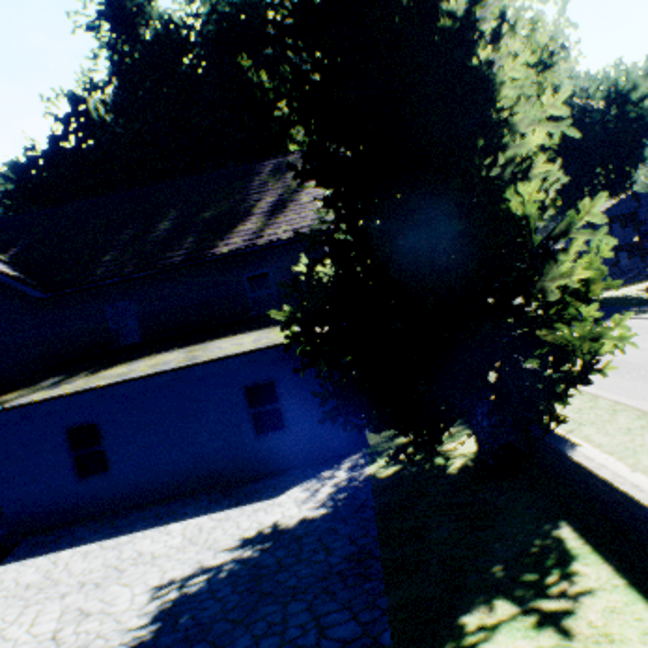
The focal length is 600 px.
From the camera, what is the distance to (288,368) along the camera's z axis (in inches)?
667

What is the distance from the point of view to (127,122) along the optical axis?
2888 centimetres

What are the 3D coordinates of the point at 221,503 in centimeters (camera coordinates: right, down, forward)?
(-246, 440, 1495)

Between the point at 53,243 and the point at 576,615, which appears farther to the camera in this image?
the point at 53,243

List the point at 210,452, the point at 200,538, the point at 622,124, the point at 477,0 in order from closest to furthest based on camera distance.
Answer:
1. the point at 477,0
2. the point at 200,538
3. the point at 210,452
4. the point at 622,124

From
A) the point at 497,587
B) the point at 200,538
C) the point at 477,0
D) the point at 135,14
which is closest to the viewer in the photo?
the point at 497,587

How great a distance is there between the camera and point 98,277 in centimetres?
2211

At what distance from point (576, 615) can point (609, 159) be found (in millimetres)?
56195

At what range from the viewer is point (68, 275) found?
22.6 metres

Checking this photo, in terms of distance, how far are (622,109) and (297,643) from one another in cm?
5514

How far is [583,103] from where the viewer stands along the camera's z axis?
5032 cm

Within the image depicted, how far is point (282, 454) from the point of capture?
55.7 feet

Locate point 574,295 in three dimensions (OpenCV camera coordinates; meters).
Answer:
(5.38, -0.60, 12.34)

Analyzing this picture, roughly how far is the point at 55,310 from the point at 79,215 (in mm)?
5695

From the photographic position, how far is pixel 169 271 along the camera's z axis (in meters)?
22.0

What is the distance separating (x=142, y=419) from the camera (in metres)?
17.1

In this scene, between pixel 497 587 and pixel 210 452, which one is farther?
pixel 210 452

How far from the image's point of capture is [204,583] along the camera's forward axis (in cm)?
1012

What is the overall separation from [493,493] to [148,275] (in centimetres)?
1521

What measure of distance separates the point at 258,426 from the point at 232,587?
7.71 m

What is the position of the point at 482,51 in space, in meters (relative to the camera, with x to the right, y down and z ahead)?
(2.96, -5.04, 10.83)

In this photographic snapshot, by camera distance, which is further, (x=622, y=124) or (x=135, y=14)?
(x=622, y=124)

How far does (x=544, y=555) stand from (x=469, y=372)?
3791mm
